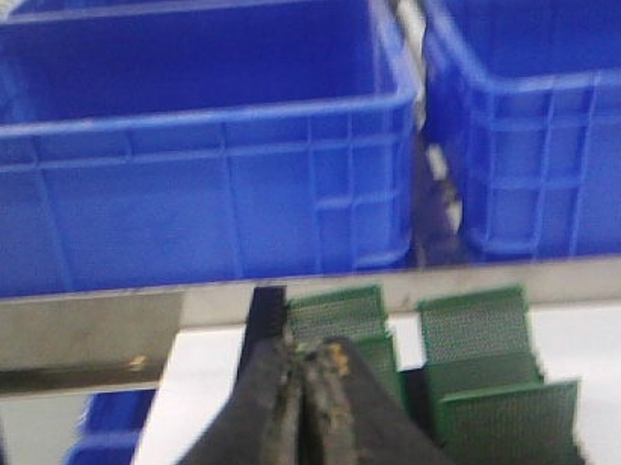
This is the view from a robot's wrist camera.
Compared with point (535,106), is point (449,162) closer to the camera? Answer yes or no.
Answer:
No
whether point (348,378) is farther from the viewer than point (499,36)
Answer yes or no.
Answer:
No
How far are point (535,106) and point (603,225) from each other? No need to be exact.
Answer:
~122 mm
